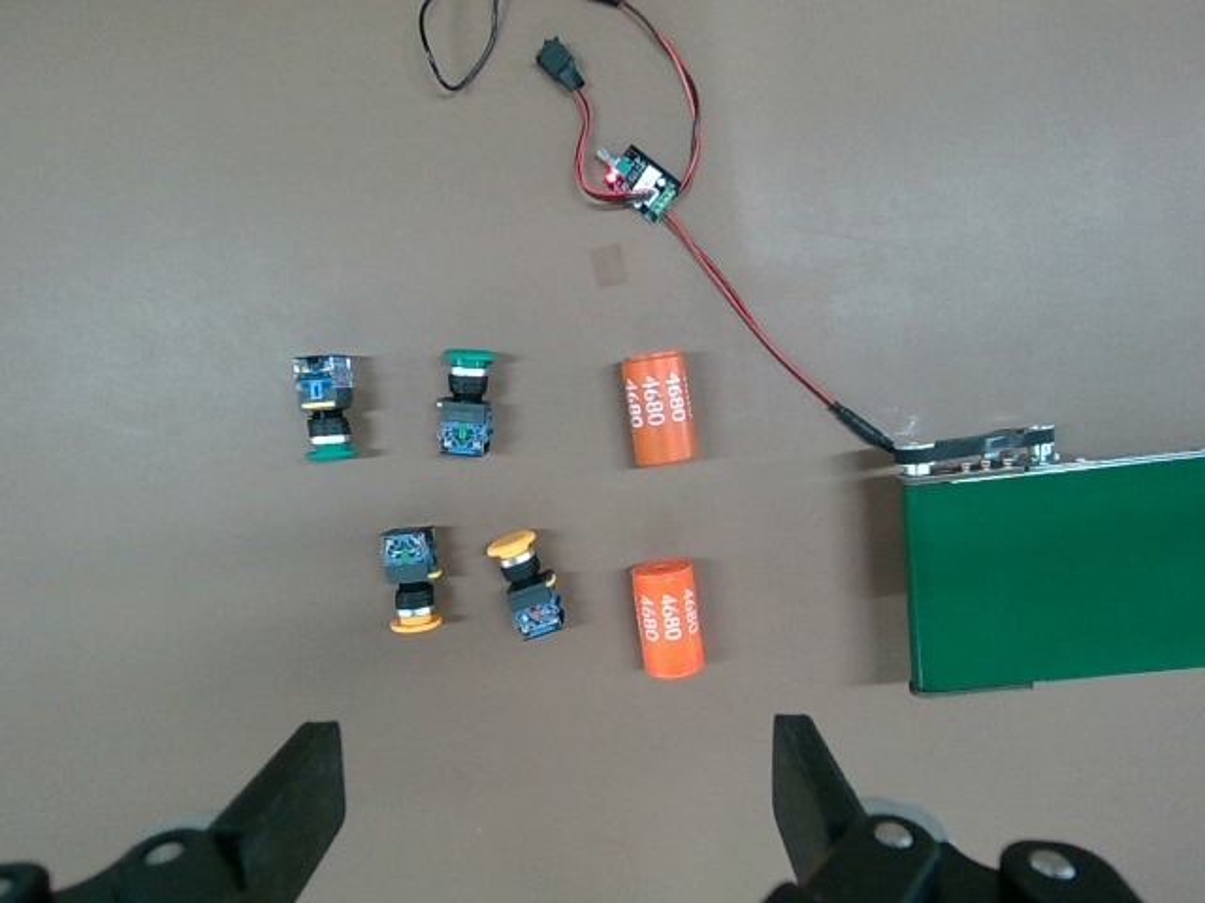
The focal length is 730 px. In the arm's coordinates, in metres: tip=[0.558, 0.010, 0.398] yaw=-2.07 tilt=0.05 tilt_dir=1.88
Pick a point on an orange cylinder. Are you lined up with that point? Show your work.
Orange cylinder: pixel (663, 584)
Going straight down, the gripper lands at: (614, 473)
Error right in the picture ~ 0.035 m
Error up in the picture ~ -0.075 m
Picture right, in the arm's axes = (cos(yaw), sin(yaw)) = (cos(-2.07), sin(-2.07)) = (-0.479, -0.878)
Picture up, in the arm's axes = (-sin(yaw), cos(yaw)) = (0.878, -0.479)
Move = error right * picture right + error up * picture up = 0.035 * (-0.479, -0.878) + (-0.075) * (0.878, -0.479) = (-0.083, 0.005) m
Goal = tip + move = (0.558, 0.010) + (-0.083, 0.005) = (0.475, 0.015) m
Length of the move = sqrt((-0.083)**2 + 0.005**2) = 0.083 m
Lined up (within 0.02 m)? 0.083 >= 0.02, so no
